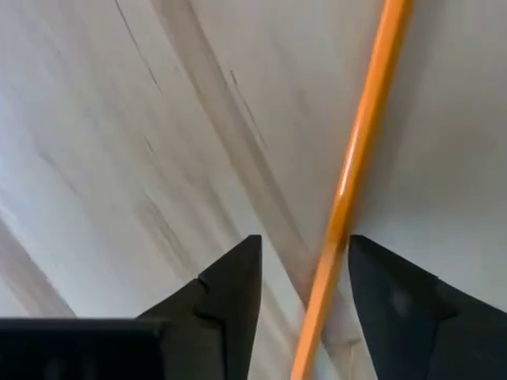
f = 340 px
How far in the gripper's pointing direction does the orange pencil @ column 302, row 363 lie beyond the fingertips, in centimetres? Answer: 0.9
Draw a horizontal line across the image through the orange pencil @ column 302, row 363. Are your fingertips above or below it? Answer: Above
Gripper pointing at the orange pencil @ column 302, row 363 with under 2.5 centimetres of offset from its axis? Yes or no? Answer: No
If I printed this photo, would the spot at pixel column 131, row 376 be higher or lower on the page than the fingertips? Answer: Lower
